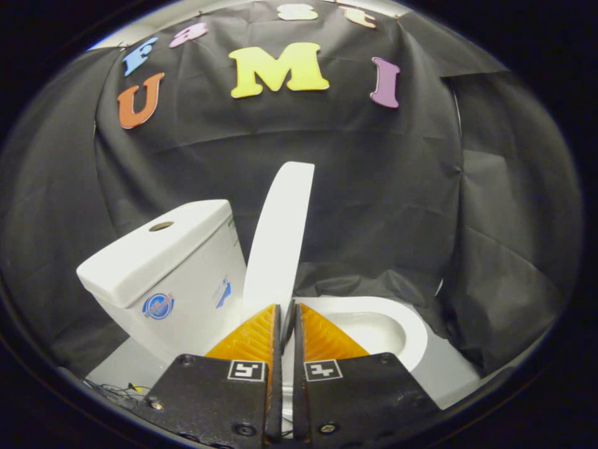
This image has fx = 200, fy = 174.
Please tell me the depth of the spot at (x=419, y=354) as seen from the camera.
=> roughly 29.9 centimetres
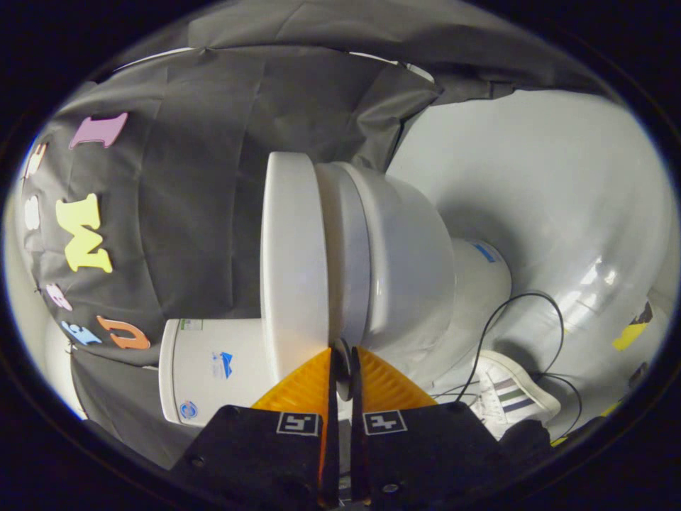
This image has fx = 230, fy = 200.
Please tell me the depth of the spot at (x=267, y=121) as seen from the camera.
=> roughly 67.3 centimetres
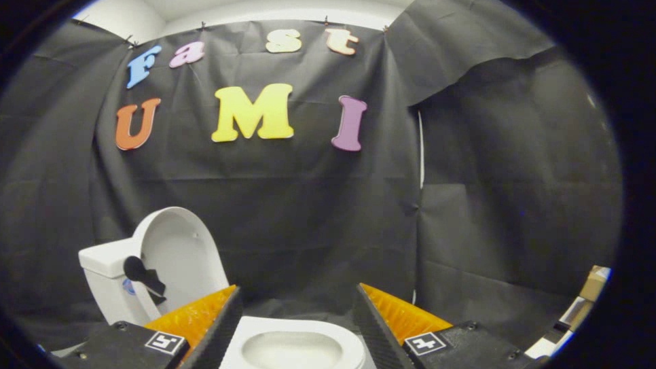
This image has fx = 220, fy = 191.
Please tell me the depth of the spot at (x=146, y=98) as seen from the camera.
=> roughly 85.7 centimetres
